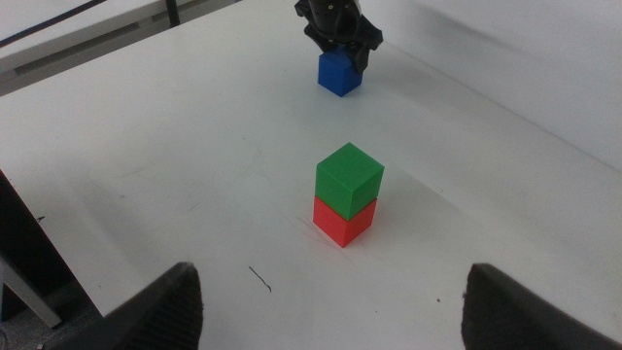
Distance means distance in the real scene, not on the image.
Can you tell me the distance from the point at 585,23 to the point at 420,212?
320 mm

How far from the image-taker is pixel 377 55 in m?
0.772

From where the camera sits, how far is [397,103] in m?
0.684

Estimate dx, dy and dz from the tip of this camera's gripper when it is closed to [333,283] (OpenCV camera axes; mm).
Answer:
(24, 81, 349)

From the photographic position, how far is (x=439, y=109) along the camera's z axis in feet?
2.227

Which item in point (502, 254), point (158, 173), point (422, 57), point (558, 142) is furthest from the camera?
point (422, 57)

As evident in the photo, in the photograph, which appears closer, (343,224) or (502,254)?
(343,224)

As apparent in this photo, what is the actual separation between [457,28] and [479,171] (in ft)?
0.803

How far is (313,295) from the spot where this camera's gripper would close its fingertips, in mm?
350

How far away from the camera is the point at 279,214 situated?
20.69 inches

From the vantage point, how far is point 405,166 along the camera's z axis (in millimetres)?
592

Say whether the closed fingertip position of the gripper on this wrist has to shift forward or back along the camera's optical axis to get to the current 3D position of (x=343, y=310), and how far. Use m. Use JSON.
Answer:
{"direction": "forward", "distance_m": 0.329}

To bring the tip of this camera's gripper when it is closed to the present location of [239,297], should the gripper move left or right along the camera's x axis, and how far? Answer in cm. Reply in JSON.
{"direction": "left", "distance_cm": 7.4}

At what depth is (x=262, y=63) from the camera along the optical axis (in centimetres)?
73.4

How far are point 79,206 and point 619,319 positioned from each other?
60.9 centimetres

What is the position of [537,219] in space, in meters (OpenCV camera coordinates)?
(0.287, 0.052, 0.543)

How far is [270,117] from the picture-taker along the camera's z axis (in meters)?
0.644

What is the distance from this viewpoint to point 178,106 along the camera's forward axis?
25.50 inches

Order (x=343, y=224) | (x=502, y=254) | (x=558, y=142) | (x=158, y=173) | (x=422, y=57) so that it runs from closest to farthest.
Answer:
(x=343, y=224)
(x=502, y=254)
(x=158, y=173)
(x=558, y=142)
(x=422, y=57)

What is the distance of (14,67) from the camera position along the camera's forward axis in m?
0.715

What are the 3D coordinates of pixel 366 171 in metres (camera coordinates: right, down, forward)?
(0.063, -0.006, 0.447)

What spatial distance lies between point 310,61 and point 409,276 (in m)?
0.417

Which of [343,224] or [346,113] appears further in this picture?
[346,113]

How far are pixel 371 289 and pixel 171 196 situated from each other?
0.260m

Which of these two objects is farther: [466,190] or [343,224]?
[466,190]

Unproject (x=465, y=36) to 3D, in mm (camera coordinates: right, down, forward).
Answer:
(250, -219, 687)

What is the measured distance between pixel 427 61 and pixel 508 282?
2.339 ft
